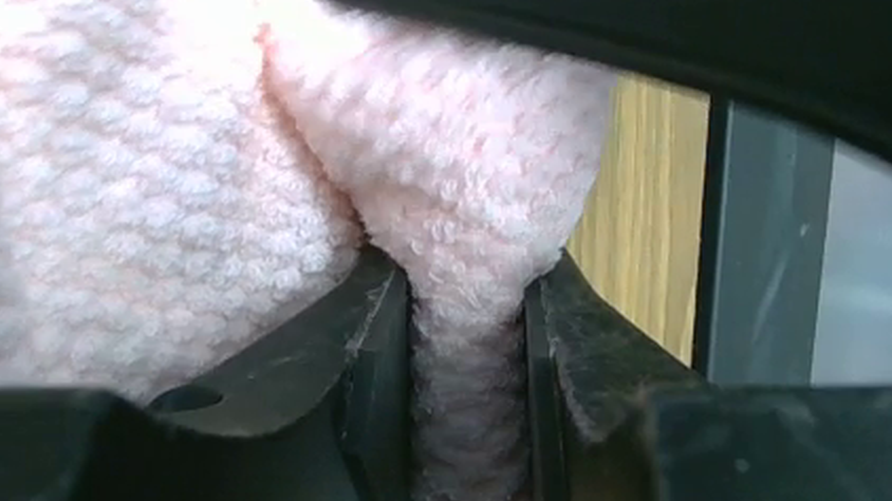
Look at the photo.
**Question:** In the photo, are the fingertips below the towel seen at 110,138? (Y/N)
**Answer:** Y

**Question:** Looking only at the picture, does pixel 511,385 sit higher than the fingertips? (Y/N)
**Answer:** N

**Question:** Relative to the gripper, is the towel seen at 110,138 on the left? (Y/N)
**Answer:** Y

